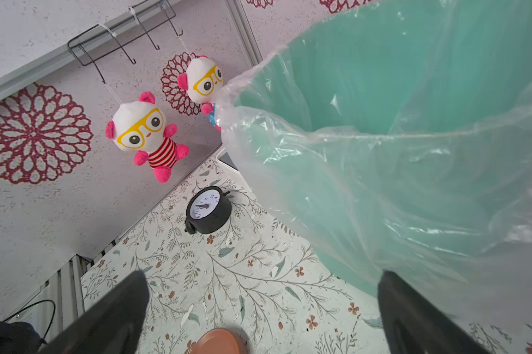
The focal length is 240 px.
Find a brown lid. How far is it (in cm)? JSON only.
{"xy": [220, 350], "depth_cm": 30.4}
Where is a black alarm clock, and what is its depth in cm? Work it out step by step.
Position in the image: (208, 209)
Edges: (208, 187), (208, 233)
Apparent size = 233 − 187 = 46 px
Physical size ≈ 9.3 cm
Depth = focal length × physical size / apparent size = 240 × 9.3 / 46 = 48.5 cm
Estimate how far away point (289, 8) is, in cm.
62.1
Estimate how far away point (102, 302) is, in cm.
7.5
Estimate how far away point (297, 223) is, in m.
0.184
